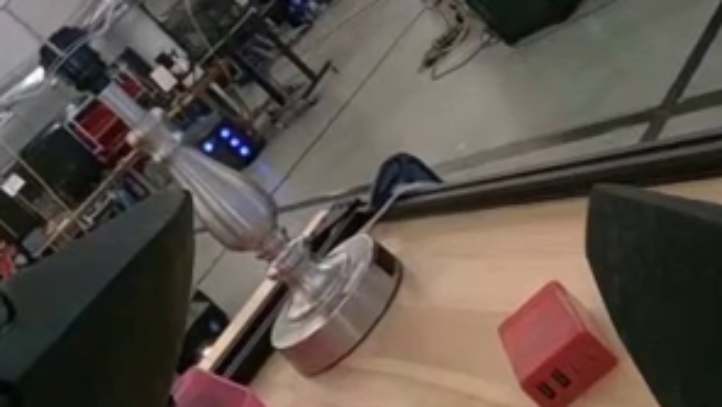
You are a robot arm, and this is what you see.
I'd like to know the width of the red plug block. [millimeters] 46
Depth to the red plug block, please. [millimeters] 393
